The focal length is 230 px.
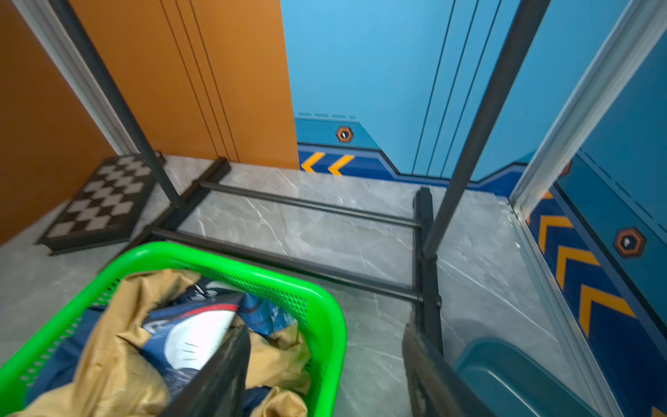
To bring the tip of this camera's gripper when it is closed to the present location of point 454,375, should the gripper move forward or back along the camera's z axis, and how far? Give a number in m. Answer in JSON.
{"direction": "back", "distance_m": 0.027}

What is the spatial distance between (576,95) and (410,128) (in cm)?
30.0

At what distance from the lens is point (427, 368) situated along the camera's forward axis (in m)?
0.074

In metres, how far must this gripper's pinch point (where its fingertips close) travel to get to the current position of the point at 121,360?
0.247

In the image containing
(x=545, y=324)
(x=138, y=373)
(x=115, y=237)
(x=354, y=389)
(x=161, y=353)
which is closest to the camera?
(x=138, y=373)

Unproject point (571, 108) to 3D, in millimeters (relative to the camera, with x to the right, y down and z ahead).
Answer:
(478, -172, 453)

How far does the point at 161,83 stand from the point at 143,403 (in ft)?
2.254

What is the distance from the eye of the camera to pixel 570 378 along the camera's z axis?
32.6cm

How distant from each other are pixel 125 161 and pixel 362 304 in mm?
757

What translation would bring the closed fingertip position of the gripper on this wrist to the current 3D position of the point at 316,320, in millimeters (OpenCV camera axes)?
(-14, 105, 238)

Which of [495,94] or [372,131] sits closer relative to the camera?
[495,94]

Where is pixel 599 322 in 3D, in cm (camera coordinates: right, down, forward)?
(45.0, 18.3, 38.5)

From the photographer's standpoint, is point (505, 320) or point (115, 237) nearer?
point (505, 320)

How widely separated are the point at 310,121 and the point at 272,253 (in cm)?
32.7

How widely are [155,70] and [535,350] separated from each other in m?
0.961

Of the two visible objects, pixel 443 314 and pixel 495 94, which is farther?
pixel 443 314

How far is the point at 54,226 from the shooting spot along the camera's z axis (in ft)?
1.656

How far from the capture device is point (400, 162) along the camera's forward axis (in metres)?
0.626

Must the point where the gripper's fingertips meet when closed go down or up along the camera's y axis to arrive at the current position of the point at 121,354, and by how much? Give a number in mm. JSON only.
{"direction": "down", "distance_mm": 84}

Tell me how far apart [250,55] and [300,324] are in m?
0.537

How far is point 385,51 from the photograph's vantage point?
47.7cm

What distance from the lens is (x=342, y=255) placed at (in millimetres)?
477

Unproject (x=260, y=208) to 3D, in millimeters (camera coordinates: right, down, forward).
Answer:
(-164, 11, 580)

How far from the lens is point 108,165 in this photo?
2.191 feet

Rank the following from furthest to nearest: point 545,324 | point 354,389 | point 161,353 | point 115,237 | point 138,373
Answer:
point 115,237
point 545,324
point 354,389
point 161,353
point 138,373

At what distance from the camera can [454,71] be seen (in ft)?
1.548

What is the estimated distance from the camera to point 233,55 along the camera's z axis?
1.782ft
